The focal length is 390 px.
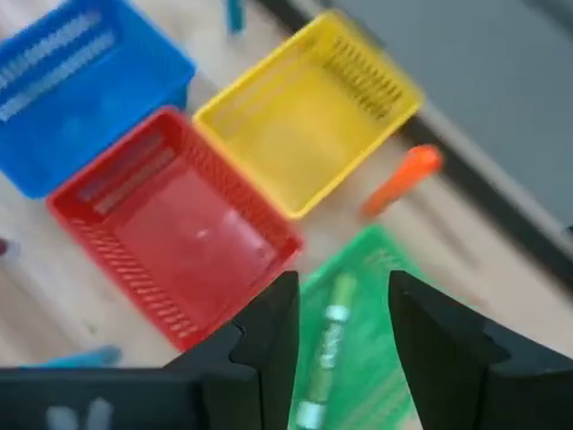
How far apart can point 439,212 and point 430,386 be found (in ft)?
0.985

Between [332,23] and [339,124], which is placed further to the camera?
[339,124]

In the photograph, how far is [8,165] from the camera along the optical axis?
0.920 feet

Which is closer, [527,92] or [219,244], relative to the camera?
[219,244]

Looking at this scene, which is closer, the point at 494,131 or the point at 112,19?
the point at 112,19

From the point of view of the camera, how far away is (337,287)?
31.3 cm

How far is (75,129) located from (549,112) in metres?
1.432

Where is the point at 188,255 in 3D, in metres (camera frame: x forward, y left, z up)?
(0.325, 0.081, -0.033)

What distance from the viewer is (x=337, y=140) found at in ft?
1.169

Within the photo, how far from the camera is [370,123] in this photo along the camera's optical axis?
0.361 metres

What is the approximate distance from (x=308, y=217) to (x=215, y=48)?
0.188m

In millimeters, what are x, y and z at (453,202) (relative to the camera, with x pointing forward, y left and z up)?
(355, -157, 12)

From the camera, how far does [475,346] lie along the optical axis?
0.062 meters

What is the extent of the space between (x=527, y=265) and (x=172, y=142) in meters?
0.335

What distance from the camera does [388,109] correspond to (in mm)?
343

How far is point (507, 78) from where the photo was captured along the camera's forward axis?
127.6 centimetres

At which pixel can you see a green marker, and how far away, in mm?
[330, 332], 302 mm

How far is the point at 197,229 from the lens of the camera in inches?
13.02
